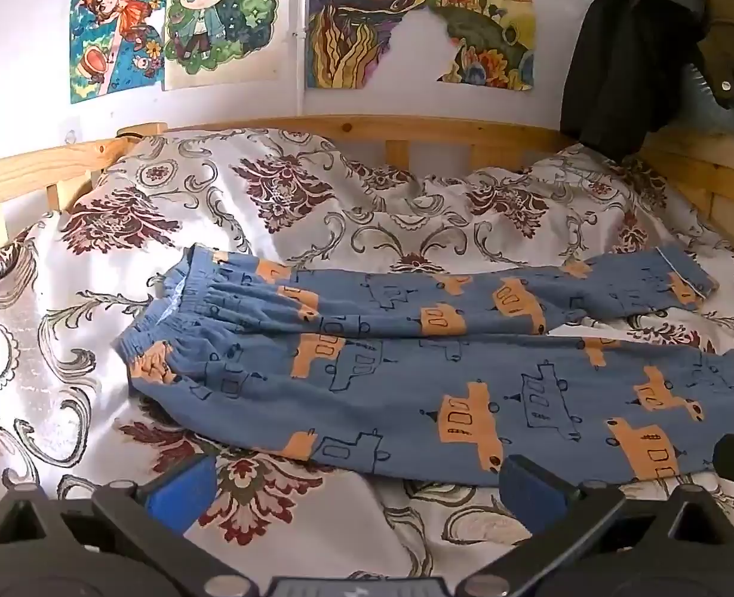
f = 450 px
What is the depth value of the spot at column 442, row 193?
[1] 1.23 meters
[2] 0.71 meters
2
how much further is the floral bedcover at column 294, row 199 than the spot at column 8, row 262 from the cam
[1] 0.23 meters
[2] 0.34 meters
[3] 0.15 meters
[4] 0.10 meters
2
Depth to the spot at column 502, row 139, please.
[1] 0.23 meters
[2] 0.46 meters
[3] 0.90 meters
3
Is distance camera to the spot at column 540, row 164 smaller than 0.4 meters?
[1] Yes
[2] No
2
